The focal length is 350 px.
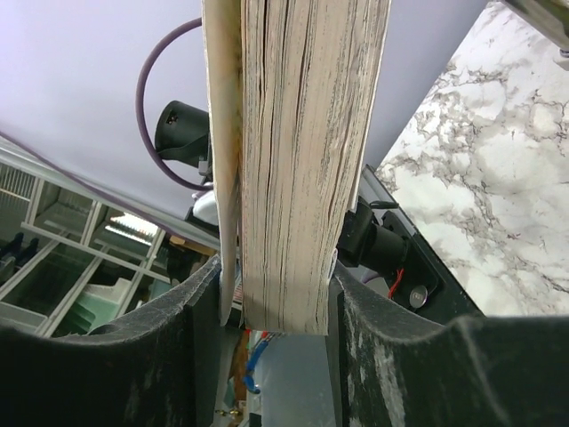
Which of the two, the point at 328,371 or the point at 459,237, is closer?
the point at 459,237

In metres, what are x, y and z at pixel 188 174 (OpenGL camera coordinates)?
(-0.207, 0.086, -0.726)

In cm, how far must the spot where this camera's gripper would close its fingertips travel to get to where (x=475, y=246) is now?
32.9

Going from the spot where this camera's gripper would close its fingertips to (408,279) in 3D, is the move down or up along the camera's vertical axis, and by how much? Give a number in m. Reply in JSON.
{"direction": "down", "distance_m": 0.066}

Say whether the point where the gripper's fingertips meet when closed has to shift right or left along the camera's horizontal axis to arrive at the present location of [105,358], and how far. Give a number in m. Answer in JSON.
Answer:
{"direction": "left", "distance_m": 0.020}

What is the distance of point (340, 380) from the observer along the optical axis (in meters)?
0.09

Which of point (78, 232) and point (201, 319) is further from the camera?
point (78, 232)

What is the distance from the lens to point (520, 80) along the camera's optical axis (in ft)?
1.43

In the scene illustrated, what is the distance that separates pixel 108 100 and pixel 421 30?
60.0 cm

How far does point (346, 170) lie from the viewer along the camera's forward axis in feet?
0.33

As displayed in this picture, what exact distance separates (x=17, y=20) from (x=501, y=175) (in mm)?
796

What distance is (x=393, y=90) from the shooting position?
67.6cm

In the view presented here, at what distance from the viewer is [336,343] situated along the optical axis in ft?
0.32

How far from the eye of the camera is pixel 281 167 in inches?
3.96

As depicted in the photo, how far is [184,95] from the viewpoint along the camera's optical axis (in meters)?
0.67

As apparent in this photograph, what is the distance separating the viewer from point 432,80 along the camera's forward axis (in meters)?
0.67

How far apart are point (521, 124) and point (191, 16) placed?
0.54m

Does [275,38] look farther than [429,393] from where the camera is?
Yes

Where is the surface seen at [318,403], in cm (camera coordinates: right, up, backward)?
(5.0, -29.7, -54.8)

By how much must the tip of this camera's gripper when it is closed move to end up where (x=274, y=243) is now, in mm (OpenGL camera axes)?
(2, 11, 38)

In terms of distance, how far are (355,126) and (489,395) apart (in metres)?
0.08

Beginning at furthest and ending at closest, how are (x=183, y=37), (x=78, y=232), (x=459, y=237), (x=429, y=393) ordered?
(x=78, y=232)
(x=183, y=37)
(x=459, y=237)
(x=429, y=393)

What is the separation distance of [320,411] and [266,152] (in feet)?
1.78

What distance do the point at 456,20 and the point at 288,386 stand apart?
2.440ft

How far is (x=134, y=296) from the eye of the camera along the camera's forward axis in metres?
2.55

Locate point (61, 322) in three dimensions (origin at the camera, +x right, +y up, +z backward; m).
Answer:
(-1.344, -0.634, -2.052)

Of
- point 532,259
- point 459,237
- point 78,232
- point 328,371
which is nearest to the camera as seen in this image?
point 532,259
